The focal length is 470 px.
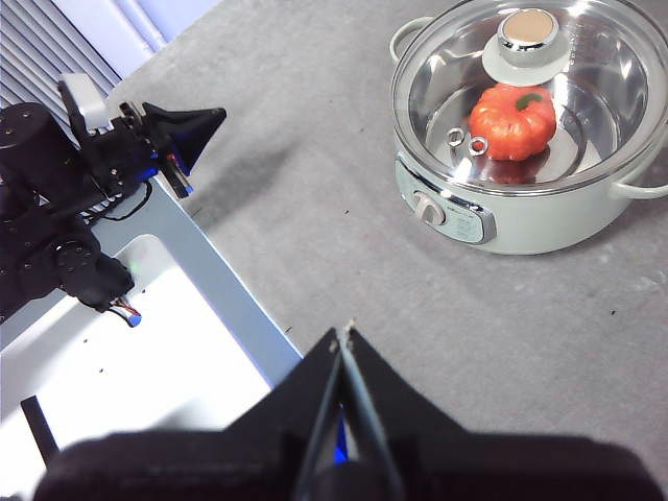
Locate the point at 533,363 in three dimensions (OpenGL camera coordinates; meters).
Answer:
(0.181, -0.109, -0.448)

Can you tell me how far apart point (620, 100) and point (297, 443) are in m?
0.492

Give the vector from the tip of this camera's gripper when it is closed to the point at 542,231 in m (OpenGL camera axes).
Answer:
(0.178, 0.042, -0.287)

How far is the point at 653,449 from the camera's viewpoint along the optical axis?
39.6 cm

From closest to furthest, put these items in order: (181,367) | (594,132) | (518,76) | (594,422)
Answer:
(518,76)
(594,422)
(594,132)
(181,367)

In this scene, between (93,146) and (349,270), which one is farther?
(349,270)

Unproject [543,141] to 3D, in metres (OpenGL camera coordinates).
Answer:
(0.192, 0.103, -0.451)

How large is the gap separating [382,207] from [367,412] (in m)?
0.484

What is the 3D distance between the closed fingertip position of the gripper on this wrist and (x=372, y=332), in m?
0.376

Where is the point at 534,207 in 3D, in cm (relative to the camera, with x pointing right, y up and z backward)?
(15.8, 3.4, -38.7)

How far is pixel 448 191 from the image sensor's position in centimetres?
41.1

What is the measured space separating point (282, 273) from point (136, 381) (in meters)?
0.206

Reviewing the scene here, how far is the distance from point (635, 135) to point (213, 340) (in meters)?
0.461

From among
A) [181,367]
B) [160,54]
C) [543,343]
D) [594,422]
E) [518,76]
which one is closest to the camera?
[518,76]

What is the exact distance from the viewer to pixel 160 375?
539mm

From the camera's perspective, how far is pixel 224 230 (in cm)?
60.7

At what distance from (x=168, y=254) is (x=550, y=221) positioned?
45.3 cm

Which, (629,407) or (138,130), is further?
(138,130)

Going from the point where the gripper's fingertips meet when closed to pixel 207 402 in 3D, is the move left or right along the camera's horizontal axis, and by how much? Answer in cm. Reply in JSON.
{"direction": "left", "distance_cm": 14.6}

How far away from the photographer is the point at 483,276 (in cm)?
49.6

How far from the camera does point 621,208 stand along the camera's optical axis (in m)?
0.426

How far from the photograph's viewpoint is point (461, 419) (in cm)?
44.5

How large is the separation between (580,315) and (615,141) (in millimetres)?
173

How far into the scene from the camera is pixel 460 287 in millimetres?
498

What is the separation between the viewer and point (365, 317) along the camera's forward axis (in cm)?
51.1

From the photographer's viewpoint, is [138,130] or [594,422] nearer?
[594,422]

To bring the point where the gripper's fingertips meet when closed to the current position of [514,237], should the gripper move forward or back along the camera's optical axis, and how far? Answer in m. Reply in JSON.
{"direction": "forward", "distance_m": 0.300}
